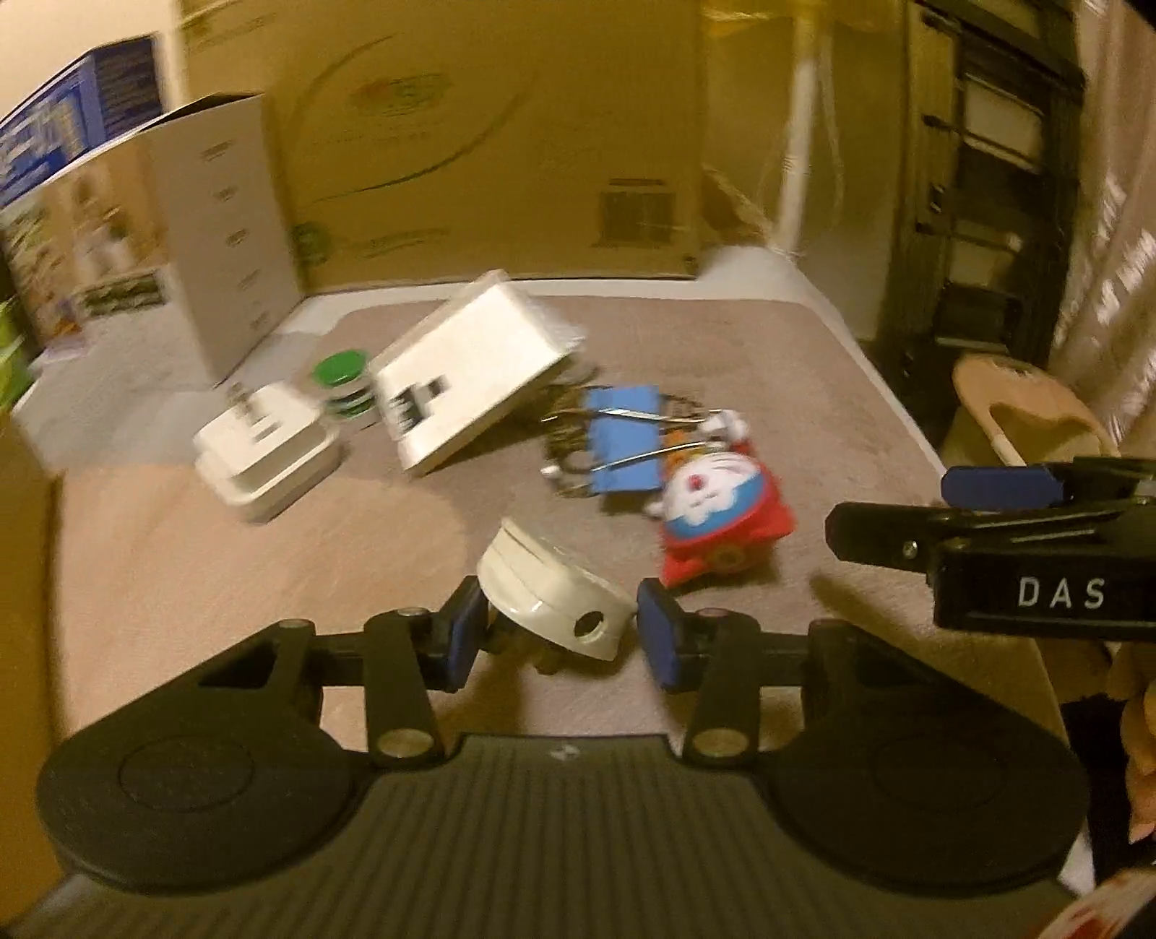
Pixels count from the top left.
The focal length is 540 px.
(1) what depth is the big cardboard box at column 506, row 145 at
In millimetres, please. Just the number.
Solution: 321
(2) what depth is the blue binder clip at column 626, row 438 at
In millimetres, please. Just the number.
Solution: 204
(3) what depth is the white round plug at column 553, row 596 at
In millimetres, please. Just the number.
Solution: 134
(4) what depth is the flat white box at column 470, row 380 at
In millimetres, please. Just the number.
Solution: 252
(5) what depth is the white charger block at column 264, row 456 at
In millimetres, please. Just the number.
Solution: 209
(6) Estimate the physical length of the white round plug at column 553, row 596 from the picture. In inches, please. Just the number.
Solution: 1.8
